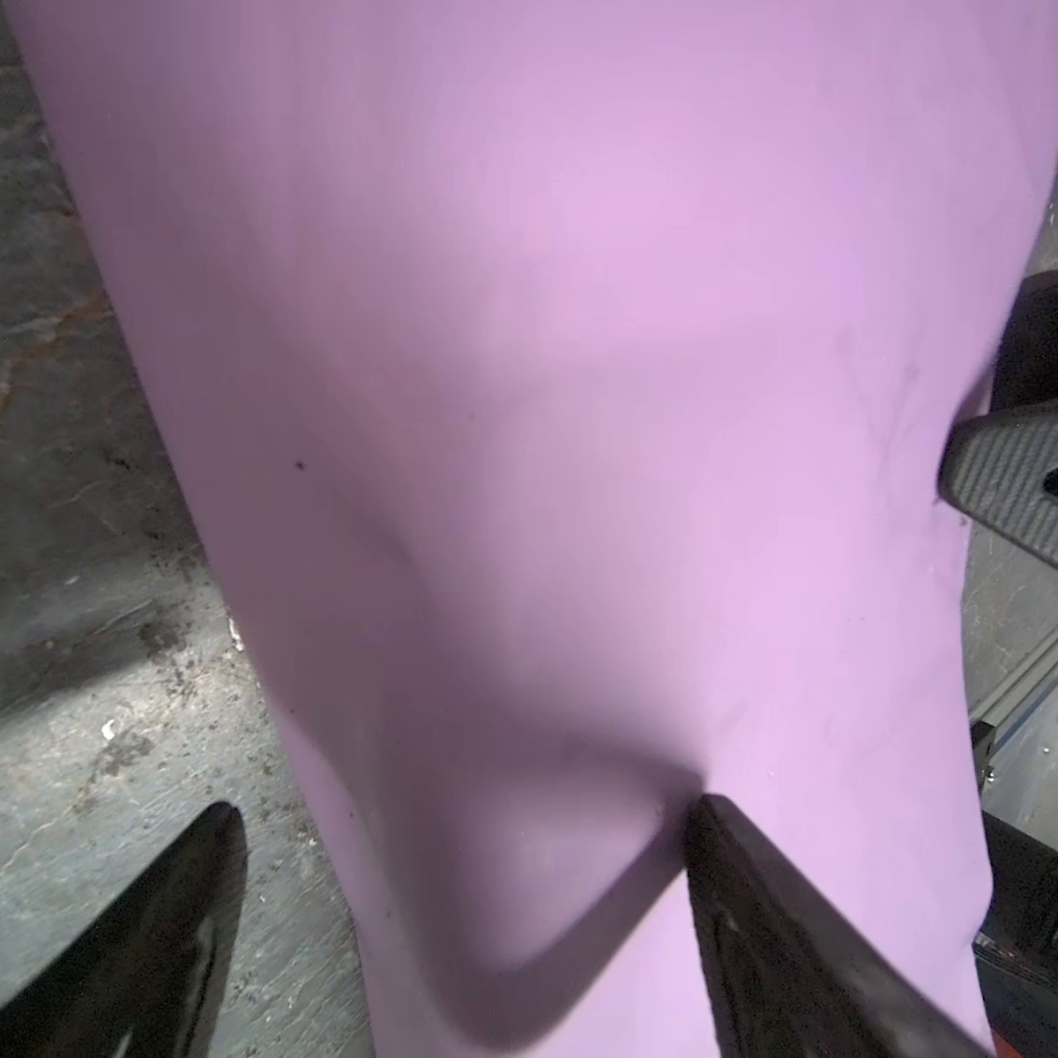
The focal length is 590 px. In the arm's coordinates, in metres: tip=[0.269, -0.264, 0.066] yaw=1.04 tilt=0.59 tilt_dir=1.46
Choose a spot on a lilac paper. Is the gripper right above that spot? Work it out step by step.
Lilac paper: pixel (564, 284)
Going straight down, the gripper lands at: (335, 681)
Gap right in the picture ≈ -0.007 m, ignoring height (the point only appears right of the landing spot because of the viewpoint)
Gap up in the picture ≈ 0.077 m
Picture right, in the arm's axes = (cos(yaw), sin(yaw)) = (cos(1.04), sin(1.04)) = (0.506, 0.862)
Picture up, in the arm's axes = (-sin(yaw), cos(yaw)) = (-0.862, 0.506)
Move = gap right · picture right + gap up · picture up = -0.007 · (0.506, 0.862) + 0.077 · (-0.862, 0.506) = (-0.070, 0.033) m
Target = tip + move = (0.269, -0.264) + (-0.070, 0.033) = (0.199, -0.231) m
Length of the move = √((-0.070)² + 0.033²) = 0.077 m
Lined up (within 0.02 m)? 0.077 ≥ 0.02, so no
